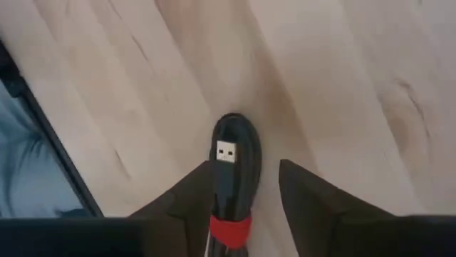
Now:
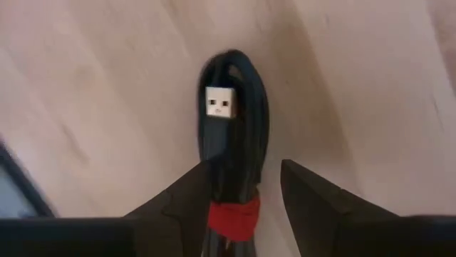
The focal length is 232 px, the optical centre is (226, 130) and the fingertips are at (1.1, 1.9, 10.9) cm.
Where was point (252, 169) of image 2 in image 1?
[246, 197]
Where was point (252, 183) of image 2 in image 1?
[246, 206]
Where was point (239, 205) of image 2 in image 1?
[236, 222]
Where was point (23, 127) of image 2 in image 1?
[85, 147]
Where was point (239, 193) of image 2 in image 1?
[234, 211]
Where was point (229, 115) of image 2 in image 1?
[233, 160]
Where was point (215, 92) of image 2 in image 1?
[223, 145]
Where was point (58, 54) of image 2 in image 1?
[116, 99]
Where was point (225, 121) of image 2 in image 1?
[230, 164]
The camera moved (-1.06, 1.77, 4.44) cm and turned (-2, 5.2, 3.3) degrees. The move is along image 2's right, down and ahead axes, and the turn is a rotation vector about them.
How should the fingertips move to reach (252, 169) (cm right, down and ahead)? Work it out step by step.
In image 1: (246, 197)
Lens distortion: small
Without the rotation = (246, 197) rotated by (2, -5.2, -3.3) degrees = (228, 187)
Parallax in x = 228 - 252 = -24 px
Pixels from centre = 228 - 226 = 2 px
Depth = (focal length * move right - pixels from centre * move ahead) / parallax = (232 * (-1.06) - 2 * 4.44) / (-24) = (-245.92 - 8.88) / (-24) = -254.8 / (-24) = 10.6 cm
Right of the camera = (x - centre x) * depth / focal length = (252 - 226) * 10.6 / 232 = 1.2 cm
Down from the camera = (y - centre y) * depth / focal length = (169 - 130) * 10.6 / 232 = 1.8 cm
Offset = (right, down, depth) - fingertips = (1.2, 1.8, 10.6) - (1.1, 1.9, 10.9) = (0.1, -0.1, -0.3) cm
Between the fingers? yes
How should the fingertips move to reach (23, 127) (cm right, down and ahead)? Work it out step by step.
In image 1: (85, 147)
Lens distortion: small
Without the rotation = (85, 147) rotated by (2, -5.2, -3.3) degrees = (56, 149)
Parallax in x = 56 - 23 = 33 px
Pixels from centre = 56 - 226 = -170 px
Depth = (focal length * move right - pixels from centre * move ahead) / parallax = (232 * (-1.06) - (-170) * 4.44) / 33 = (-245.92 - (-754.8)) / 33 = 508.88 / 33 = 15.4 cm
Right of the camera = (x - centre x) * depth / focal length = (23 - 226) * 15.4 / 232 = -13.5 cm
Down from the camera = (y - centre y) * depth / focal length = (127 - 130) * 15.4 / 232 = -0.2 cm
Offset = (right, down, depth) - fingertips = (-13.5, -0.2, 15.4) - (1.1, 1.9, 10.9) = (-14.6, -2.1, 4.5) cm
Between the fingers? no
